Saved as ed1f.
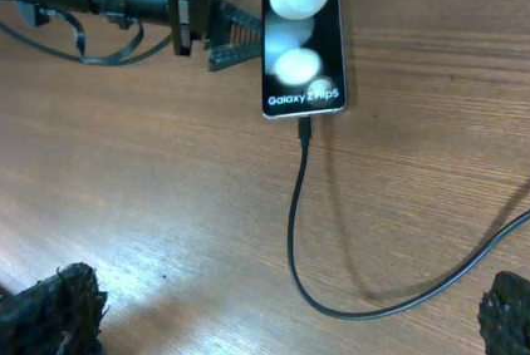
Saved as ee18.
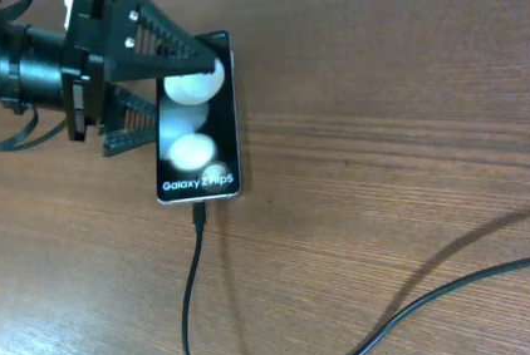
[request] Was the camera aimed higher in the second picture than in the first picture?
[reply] yes
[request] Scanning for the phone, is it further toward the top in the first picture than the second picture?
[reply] yes
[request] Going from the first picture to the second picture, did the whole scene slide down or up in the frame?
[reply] down
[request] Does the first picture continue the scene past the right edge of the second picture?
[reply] no
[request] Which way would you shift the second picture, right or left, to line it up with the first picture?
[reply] right
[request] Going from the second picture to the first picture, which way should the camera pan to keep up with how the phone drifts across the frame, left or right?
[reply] right
